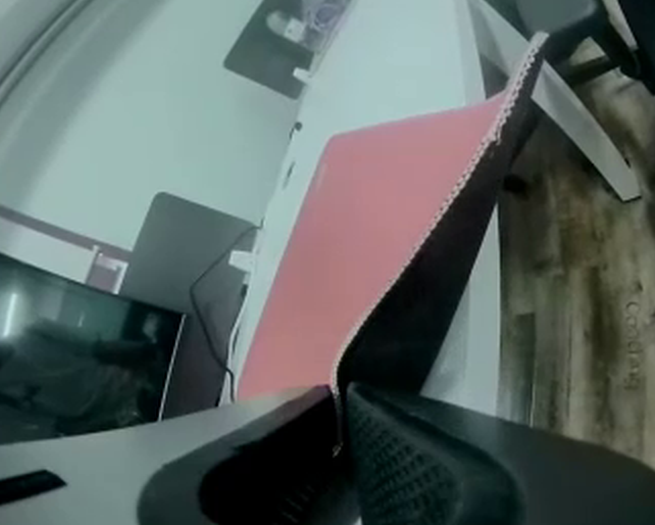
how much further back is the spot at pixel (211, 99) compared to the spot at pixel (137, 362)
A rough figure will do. about 58 centimeters
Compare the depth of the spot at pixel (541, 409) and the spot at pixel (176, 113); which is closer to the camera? the spot at pixel (541, 409)
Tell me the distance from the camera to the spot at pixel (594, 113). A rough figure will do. about 73 centimeters
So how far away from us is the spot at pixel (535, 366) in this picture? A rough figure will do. about 77 centimeters
